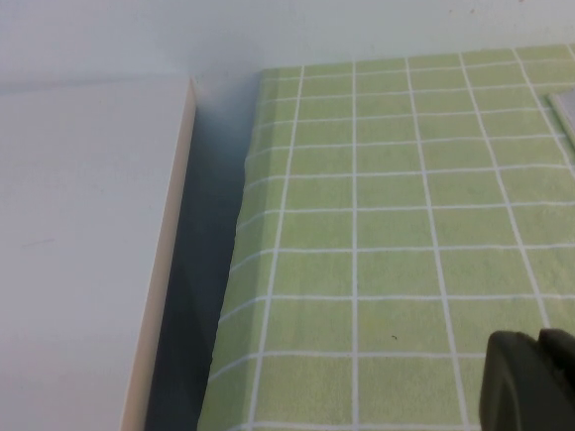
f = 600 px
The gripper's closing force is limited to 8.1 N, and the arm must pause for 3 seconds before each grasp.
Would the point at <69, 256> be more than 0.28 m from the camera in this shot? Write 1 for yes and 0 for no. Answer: 1
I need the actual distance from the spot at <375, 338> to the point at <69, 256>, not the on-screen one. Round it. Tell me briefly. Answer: Approximately 0.23 m.
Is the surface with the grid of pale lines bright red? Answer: No, the surface with the grid of pale lines is green.
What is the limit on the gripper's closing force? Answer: The closing force is limited to 8.1 N.
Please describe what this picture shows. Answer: The picture shows a green surface crossed by a grid of pale lines, with a flat whitish panel with a beige edge on the left and part of a dark gripper at the lower right.
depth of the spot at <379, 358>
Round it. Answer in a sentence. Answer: It's roughly 0.30 m from the lens.
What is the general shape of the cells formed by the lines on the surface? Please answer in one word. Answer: Rectangular
